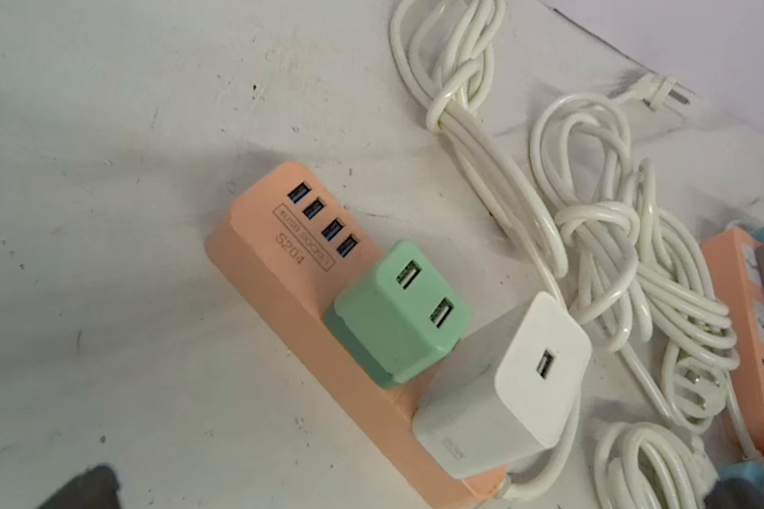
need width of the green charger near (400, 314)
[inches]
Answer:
About 1.9 inches across.
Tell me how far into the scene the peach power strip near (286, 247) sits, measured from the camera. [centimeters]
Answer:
The camera is 25.8 centimeters from the peach power strip near (286, 247).
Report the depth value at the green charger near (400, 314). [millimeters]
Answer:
The camera is 220 millimeters from the green charger near (400, 314).
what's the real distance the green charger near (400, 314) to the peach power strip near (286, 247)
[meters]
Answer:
Roughly 0.065 meters in a straight line.
